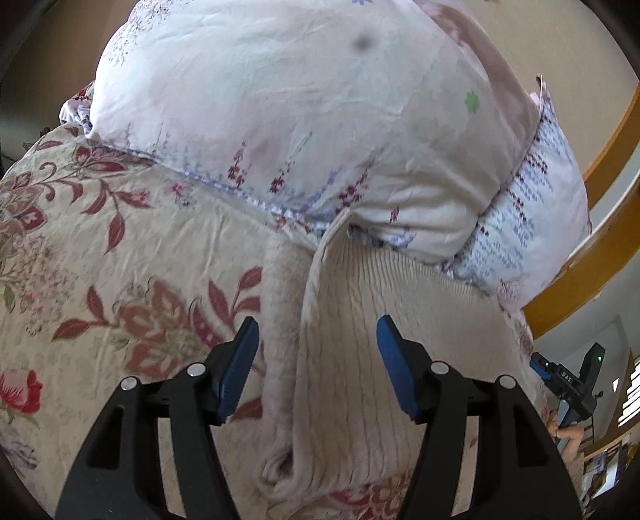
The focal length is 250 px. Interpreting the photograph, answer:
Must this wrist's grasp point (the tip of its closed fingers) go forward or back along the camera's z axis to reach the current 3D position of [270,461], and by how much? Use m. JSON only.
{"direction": "back", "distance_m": 0.020}

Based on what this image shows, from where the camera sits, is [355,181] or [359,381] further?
[355,181]

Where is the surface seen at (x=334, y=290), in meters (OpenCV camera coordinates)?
(0.014, 0.025, 0.215)

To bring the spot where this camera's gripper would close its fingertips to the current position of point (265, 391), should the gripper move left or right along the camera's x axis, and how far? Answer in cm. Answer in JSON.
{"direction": "left", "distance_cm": 3.3}

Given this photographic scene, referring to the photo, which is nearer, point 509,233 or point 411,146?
point 411,146

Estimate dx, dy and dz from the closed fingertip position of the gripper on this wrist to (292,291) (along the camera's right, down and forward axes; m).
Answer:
(-0.020, -0.013, 0.058)

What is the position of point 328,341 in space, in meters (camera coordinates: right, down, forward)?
(0.007, 0.059, 0.178)

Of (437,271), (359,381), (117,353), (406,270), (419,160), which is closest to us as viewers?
(117,353)

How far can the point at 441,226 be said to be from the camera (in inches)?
10.62

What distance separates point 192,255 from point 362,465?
0.658ft

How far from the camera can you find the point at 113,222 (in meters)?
0.145

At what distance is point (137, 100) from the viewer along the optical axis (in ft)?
0.431

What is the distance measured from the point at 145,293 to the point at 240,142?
13.2cm

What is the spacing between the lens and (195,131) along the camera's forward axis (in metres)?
0.158

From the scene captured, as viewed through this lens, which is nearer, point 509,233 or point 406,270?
point 406,270

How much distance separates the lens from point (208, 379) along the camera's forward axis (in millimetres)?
71

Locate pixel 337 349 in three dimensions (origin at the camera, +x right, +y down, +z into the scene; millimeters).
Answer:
(15, 66, 177)

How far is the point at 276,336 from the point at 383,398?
101 millimetres

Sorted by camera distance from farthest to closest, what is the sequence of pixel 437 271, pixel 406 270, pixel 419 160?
pixel 437 271 > pixel 406 270 > pixel 419 160

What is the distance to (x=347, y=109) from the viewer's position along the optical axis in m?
0.160

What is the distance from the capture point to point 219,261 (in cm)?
18.5

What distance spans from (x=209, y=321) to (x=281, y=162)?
134mm

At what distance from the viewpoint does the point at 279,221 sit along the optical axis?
246 millimetres

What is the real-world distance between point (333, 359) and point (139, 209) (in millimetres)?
200

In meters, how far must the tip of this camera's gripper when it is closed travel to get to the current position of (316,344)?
0.046

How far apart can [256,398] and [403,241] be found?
22.6cm

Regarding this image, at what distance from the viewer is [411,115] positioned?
164 millimetres
